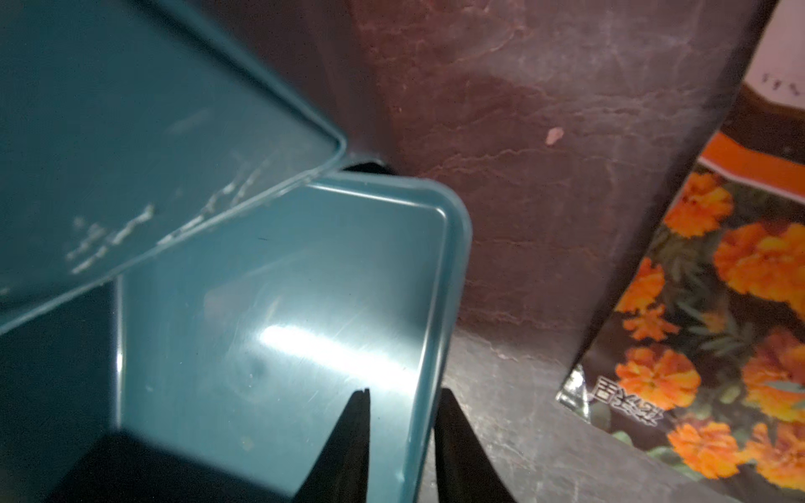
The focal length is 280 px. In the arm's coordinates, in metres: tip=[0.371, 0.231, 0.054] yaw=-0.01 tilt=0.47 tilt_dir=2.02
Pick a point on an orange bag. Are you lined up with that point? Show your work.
Orange bag: pixel (719, 305)
Going straight down, the gripper lands at: (417, 356)
Error right in the picture ≈ 0.115 m
Error up in the picture ≈ 0.030 m
Picture right, in the arm's axes = (cos(yaw), sin(yaw)) = (cos(-0.01), sin(-0.01)) = (1.000, -0.010)
Picture up, in the arm's axes = (-sin(yaw), cos(yaw)) = (0.010, 1.000)
Move = error right · picture right + error up · picture up = 0.115 · (1.000, -0.010) + 0.030 · (0.010, 1.000) = (0.115, 0.029) m
Target = tip + move = (0.371, 0.231) + (0.115, 0.029) = (0.486, 0.260) m
Distance to move = √(0.115² + 0.029²) = 0.119 m
Lined up (within 0.02 m)? 0.119 ≥ 0.02, so no
